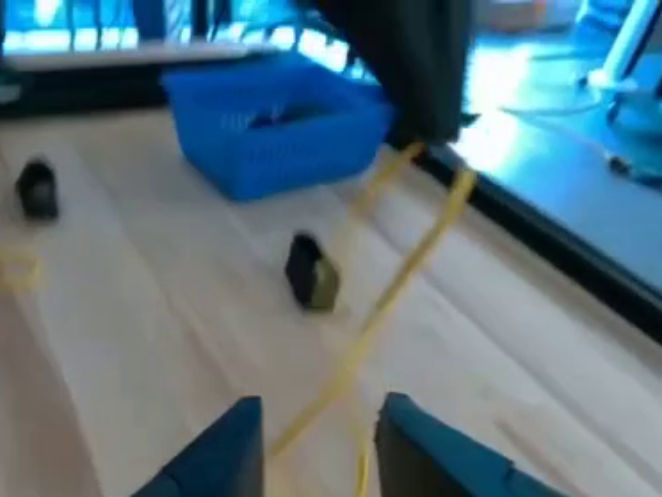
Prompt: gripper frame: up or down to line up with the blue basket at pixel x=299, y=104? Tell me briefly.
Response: It's up.

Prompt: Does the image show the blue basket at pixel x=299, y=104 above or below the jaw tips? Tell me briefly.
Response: In the image, the blue basket at pixel x=299, y=104 is above the jaw tips.

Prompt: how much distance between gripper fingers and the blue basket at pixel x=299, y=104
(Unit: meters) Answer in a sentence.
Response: The blue basket at pixel x=299, y=104 is located 0.441 meters from the end effector's fingertips.

